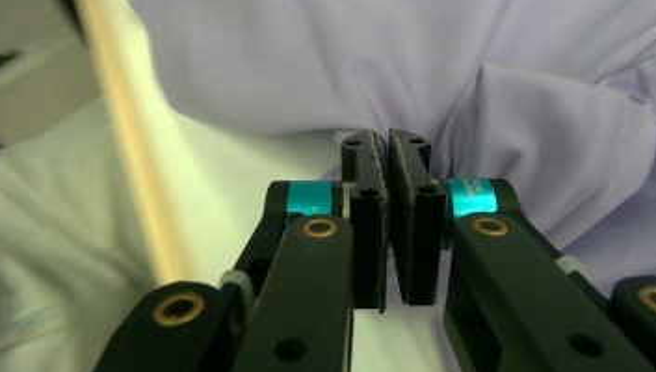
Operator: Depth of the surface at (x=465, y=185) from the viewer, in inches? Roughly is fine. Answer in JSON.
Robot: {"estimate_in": 3}
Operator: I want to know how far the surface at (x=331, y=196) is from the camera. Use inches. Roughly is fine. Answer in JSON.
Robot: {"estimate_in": 4}
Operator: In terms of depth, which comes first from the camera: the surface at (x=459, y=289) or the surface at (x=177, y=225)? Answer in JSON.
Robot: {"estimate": "surface at (x=459, y=289)"}
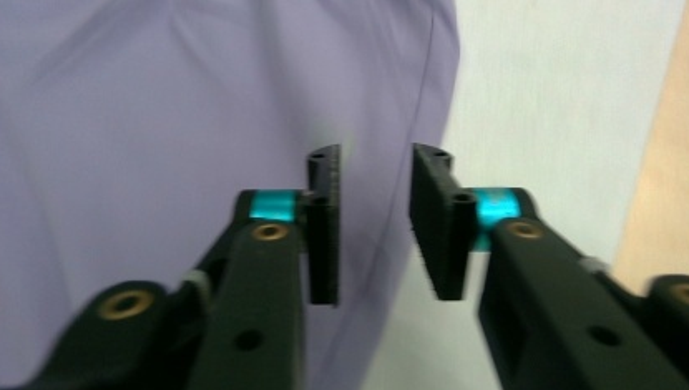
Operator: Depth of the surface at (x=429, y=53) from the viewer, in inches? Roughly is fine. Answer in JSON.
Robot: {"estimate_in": 7}
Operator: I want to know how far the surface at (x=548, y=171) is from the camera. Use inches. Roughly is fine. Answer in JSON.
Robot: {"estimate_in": 6}
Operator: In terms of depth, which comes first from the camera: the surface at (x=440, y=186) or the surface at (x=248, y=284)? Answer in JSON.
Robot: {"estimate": "surface at (x=248, y=284)"}
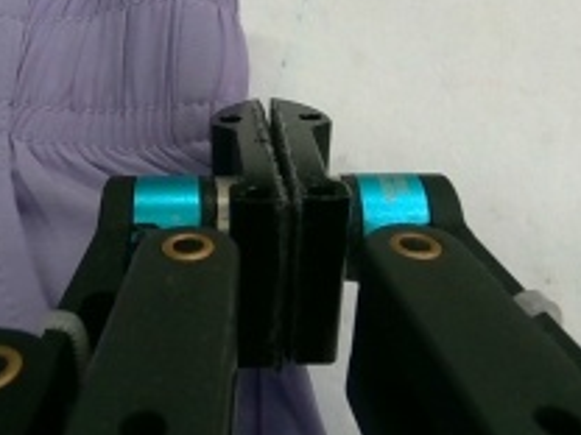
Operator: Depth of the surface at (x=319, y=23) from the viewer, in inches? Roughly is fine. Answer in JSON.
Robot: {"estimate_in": 6}
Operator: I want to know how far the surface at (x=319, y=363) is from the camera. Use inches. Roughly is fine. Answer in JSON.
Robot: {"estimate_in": 4}
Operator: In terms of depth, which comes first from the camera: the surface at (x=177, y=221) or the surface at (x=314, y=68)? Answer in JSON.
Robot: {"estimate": "surface at (x=177, y=221)"}
